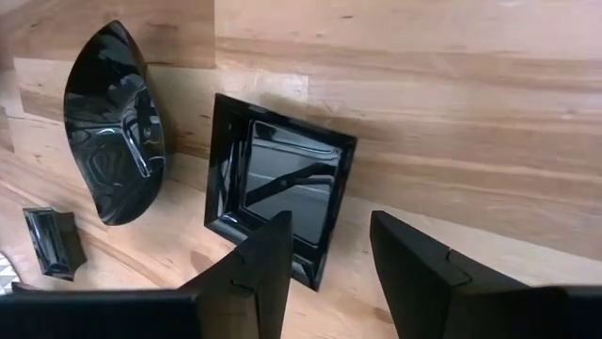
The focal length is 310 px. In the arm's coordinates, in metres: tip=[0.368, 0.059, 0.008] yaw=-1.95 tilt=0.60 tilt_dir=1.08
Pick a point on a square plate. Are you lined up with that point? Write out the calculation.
Square plate: at (282, 202)
Going straight down, the gripper lands at: (339, 219)
Error right in the picture ≈ -0.028 m
Error up in the picture ≈ -0.002 m
Picture right, in the arm's axes = (cos(yaw), sin(yaw)) = (cos(-1.95), sin(-1.95)) = (-0.370, -0.929)
Picture up, in the arm's axes = (-sin(yaw), cos(yaw)) = (0.929, -0.370)
Move = error right * picture right + error up * picture up = -0.028 * (-0.370, -0.929) + (-0.002) * (0.929, -0.370) = (0.009, 0.027) m
New position = tip + move = (0.368, 0.059) + (0.009, 0.027) = (0.377, 0.086) m
Length of the move = sqrt(0.009^2 + 0.027^2) = 0.028 m
Lined up (within 0.02 m)? 0.028 >= 0.02, so no
